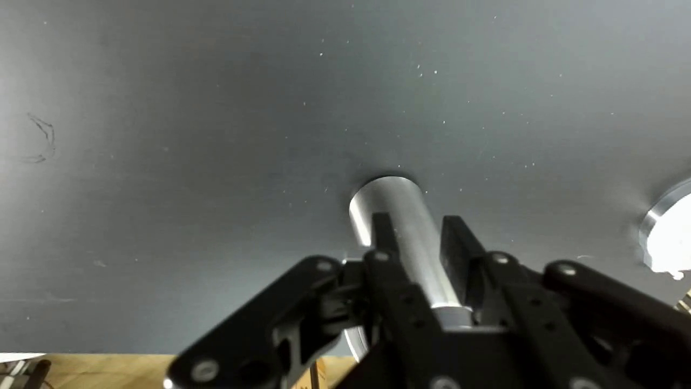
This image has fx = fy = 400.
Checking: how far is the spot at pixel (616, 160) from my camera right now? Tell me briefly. Maybe 52.1 centimeters.
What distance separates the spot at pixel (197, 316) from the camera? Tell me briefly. Approximately 56.6 centimeters.
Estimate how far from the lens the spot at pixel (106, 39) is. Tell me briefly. 35.5 centimeters or so.
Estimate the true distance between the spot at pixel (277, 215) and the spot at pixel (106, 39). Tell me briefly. Roughly 24.8 centimeters.
